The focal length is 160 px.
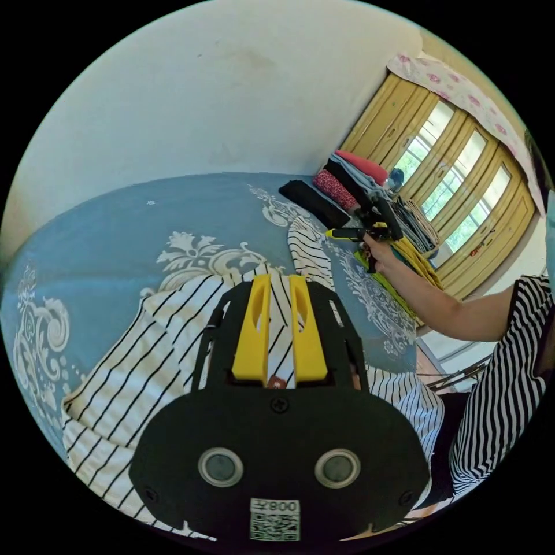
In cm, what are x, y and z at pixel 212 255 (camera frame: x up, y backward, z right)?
(5.7, -32.5, -14.3)

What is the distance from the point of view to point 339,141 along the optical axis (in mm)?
1089

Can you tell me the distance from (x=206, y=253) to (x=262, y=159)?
2.371 feet

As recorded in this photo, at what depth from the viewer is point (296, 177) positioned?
1.013m

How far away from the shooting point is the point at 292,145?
78.1 centimetres

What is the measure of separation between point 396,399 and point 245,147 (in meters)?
1.041

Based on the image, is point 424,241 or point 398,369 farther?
point 424,241

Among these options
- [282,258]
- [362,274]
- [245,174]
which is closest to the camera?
[282,258]

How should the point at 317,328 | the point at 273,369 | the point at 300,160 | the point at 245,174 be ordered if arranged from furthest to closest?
1. the point at 300,160
2. the point at 245,174
3. the point at 273,369
4. the point at 317,328

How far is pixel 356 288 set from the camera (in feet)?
1.575

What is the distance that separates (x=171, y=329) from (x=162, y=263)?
0.442 feet

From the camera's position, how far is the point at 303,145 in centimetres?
84.8

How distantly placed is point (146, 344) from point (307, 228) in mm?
570

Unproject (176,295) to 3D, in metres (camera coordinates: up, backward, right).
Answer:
(-0.021, -0.233, -0.167)

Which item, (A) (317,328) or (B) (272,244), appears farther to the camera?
(B) (272,244)

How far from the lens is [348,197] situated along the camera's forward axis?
36.43 inches

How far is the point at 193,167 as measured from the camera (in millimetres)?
481

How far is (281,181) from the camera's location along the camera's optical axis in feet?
2.702

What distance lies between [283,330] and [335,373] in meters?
0.225

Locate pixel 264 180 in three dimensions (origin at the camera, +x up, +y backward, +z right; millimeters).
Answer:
(515, -724, -77)

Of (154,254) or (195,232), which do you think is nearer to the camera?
(154,254)

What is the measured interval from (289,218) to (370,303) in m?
0.409

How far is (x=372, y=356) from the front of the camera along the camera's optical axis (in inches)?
13.33
